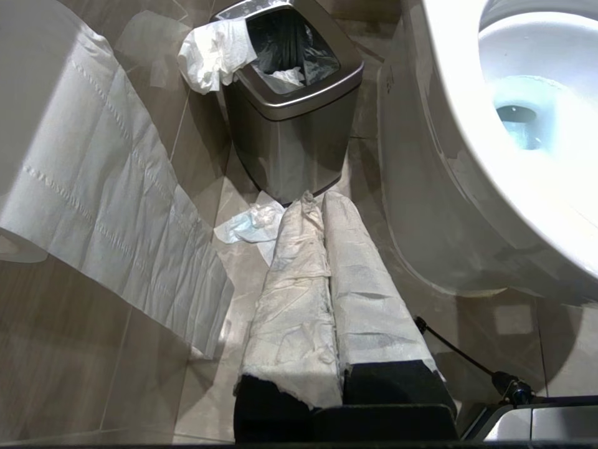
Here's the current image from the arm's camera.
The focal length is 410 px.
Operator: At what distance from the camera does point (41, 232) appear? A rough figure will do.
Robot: Its depth is about 16 centimeters.
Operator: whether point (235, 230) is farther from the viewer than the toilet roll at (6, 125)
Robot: yes
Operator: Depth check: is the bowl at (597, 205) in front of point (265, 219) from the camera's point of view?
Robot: yes
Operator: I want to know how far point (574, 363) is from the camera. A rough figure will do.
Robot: Maybe 71 centimeters.
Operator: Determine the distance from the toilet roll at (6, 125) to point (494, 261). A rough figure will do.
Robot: Close to 44 centimeters.
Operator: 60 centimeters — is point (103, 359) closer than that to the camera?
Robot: yes
